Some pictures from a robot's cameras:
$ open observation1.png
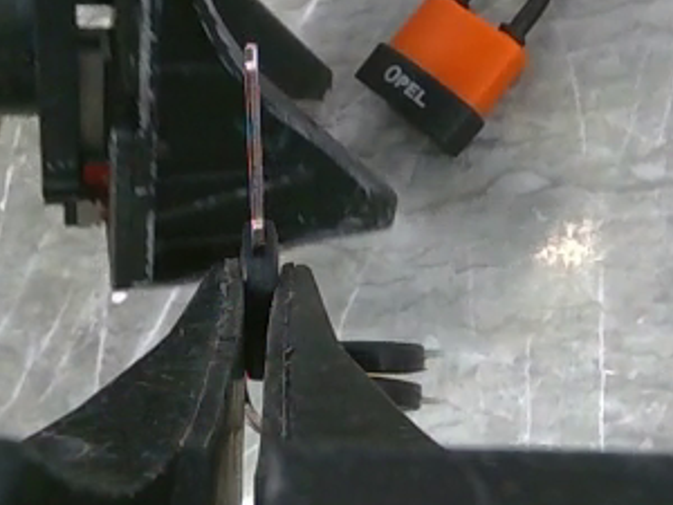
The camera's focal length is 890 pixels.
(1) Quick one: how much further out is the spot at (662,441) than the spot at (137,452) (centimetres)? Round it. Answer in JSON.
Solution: {"estimate_cm": 19}
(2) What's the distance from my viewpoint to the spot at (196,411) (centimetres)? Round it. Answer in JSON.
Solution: {"estimate_cm": 9}
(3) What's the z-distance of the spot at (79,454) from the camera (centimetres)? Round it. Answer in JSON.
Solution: {"estimate_cm": 7}
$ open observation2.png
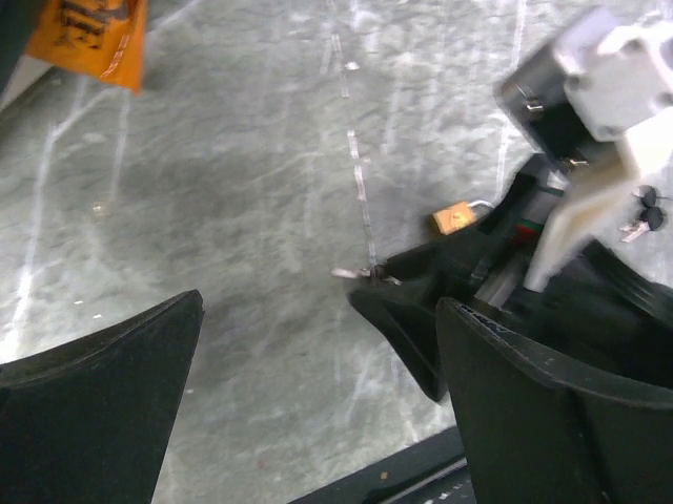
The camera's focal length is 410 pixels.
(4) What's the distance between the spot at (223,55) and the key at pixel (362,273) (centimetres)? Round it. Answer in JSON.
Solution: {"estimate_cm": 15}
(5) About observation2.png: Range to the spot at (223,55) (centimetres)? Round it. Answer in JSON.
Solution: {"estimate_cm": 23}
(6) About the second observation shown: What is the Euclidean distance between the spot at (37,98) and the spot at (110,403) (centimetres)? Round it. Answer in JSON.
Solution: {"estimate_cm": 17}
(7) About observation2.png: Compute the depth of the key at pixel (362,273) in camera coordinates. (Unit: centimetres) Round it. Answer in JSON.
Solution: {"estimate_cm": 26}
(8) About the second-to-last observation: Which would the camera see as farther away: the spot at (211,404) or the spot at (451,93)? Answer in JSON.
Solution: {"estimate": "spot at (451,93)"}
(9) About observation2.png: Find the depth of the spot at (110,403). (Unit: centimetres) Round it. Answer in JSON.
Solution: {"estimate_cm": 9}
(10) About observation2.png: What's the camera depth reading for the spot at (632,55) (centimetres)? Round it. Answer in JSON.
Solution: {"estimate_cm": 10}
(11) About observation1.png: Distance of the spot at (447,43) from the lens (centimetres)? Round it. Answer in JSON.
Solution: {"estimate_cm": 29}
